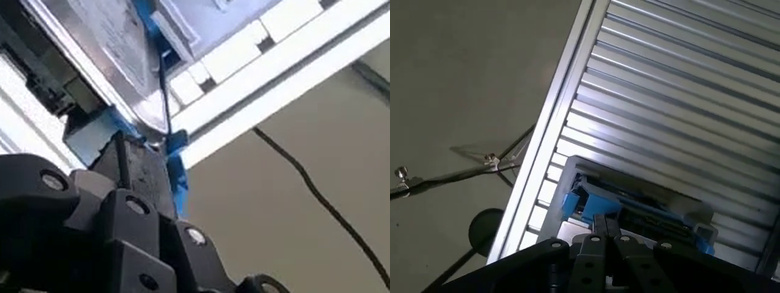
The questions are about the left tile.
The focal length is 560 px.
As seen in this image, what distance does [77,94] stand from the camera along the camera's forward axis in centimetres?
16.6

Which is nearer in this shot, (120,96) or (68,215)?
(68,215)

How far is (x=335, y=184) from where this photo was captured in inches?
53.78

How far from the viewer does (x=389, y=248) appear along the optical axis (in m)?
1.487

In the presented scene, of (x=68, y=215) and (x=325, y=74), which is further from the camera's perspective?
(x=325, y=74)

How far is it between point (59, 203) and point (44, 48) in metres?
0.069

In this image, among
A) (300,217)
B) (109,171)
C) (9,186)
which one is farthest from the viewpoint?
(300,217)

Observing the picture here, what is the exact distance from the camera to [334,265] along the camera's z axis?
4.926ft

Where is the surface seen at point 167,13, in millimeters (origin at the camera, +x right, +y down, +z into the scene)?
(-15, -69, 298)

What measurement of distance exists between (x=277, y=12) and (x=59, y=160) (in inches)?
6.11

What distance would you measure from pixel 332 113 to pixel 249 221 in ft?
1.058

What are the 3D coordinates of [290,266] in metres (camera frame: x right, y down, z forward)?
(0.244, 0.313, 1.484)

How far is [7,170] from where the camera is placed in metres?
0.102

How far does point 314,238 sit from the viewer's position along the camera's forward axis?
4.735 feet

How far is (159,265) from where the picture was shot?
0.099 m

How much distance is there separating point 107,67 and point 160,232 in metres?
0.072

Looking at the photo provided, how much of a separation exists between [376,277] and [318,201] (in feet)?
1.072

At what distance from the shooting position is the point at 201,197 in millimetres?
1340

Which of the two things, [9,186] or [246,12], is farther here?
[246,12]

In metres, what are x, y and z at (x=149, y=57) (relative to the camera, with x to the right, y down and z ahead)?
(-0.020, -0.038, 0.245)

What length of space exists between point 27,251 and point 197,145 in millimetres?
250

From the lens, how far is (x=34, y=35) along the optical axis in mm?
155

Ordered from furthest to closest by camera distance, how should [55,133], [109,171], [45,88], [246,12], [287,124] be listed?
[287,124]
[55,133]
[246,12]
[45,88]
[109,171]
